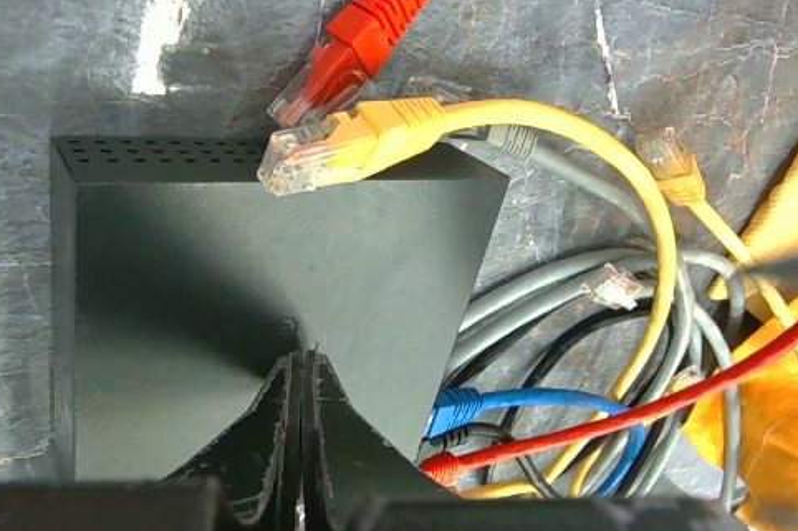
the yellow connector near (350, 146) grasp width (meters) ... 0.014
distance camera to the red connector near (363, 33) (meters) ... 0.136
